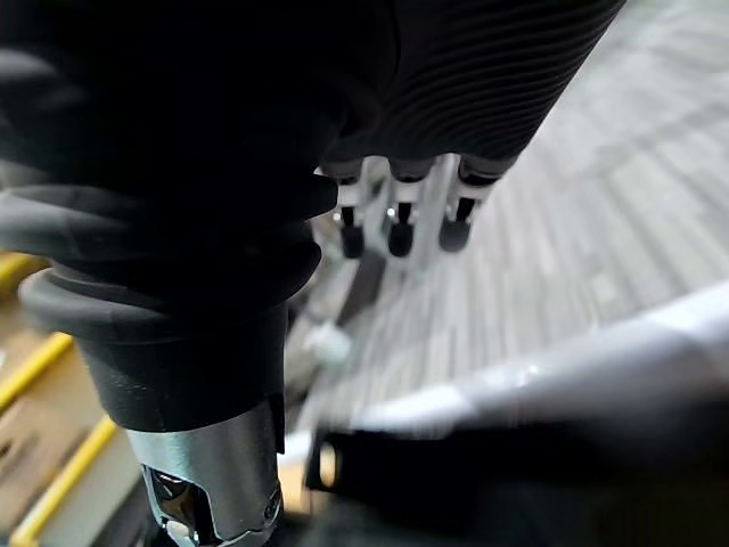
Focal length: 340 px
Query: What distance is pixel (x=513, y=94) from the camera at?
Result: Roughly 2.9 inches.
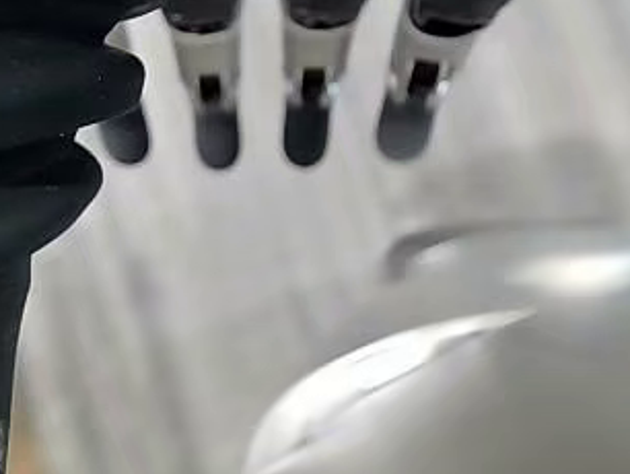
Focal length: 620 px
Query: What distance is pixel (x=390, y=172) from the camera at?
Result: Roughly 21.5 inches.
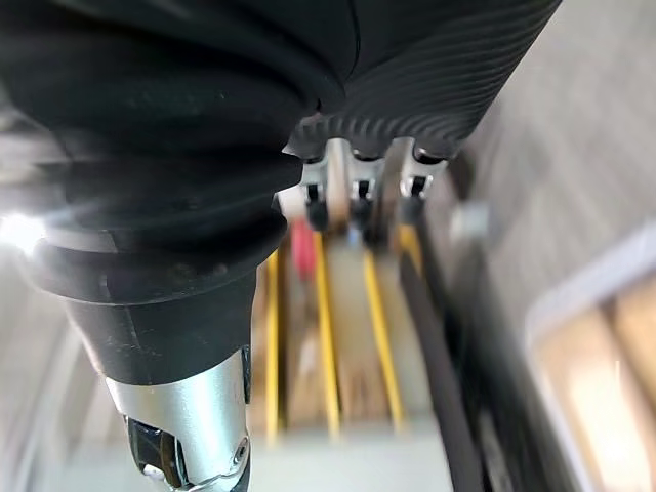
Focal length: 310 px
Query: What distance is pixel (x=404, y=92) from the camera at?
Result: Roughly 2.6 inches.
